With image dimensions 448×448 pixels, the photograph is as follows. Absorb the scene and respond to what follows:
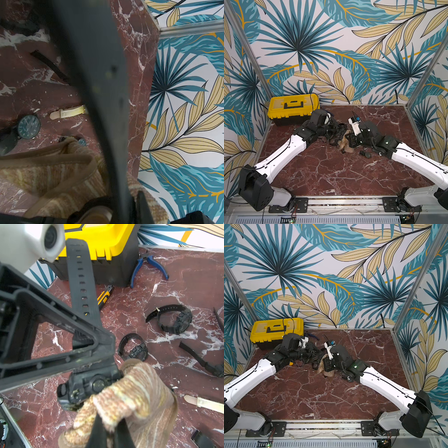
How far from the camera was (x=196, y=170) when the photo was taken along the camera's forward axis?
1.972 ft

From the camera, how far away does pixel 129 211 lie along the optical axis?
69 mm

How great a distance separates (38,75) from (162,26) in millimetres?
646

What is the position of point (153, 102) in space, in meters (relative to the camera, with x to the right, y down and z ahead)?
(0.214, -0.045, 0.752)

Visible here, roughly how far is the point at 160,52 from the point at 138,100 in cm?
31.6

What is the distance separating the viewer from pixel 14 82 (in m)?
0.266

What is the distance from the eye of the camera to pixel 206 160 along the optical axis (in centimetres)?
58.2

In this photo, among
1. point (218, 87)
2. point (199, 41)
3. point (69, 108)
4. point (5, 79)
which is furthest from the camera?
point (199, 41)

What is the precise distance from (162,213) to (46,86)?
28.0 centimetres

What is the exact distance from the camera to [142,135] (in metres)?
0.680

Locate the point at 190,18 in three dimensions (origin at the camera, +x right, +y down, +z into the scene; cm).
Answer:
(34.2, -38.1, 61.0)

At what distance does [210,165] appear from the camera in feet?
1.876

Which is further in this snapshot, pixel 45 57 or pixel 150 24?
pixel 150 24

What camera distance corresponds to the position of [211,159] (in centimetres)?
57.1

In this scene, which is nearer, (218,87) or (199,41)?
(218,87)

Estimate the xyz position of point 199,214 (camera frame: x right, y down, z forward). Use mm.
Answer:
(89, 98, 142)

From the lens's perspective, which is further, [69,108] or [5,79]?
[69,108]

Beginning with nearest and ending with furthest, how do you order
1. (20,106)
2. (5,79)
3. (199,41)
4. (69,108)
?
(5,79) < (20,106) < (69,108) < (199,41)

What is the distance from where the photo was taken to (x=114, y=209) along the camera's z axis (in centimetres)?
6.7

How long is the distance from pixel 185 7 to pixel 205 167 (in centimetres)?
61.8

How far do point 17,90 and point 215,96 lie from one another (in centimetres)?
66.9

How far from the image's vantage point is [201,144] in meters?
0.598

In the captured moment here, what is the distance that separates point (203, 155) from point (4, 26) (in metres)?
0.708
